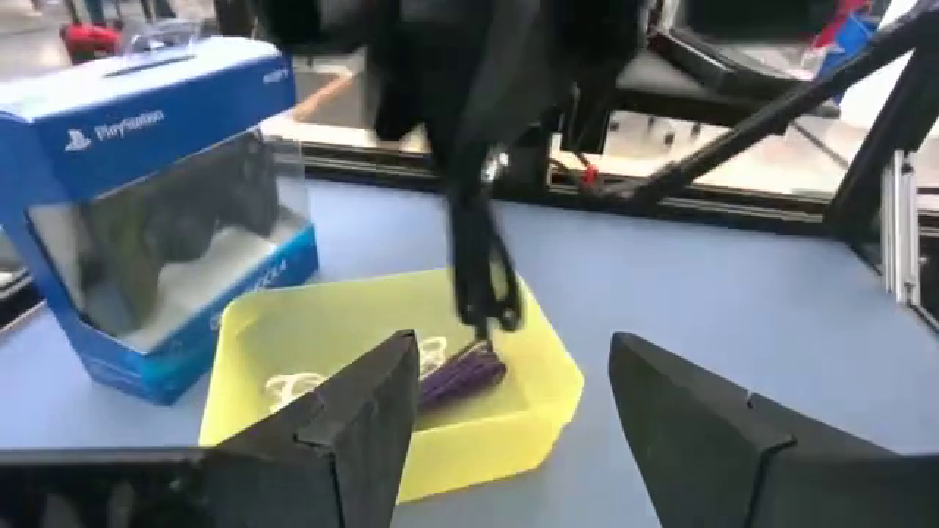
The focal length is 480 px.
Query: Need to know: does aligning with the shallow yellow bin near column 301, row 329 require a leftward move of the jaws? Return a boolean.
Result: true
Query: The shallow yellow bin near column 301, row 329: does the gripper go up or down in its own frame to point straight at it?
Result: down
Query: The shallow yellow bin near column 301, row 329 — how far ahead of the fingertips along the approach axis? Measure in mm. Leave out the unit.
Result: 210
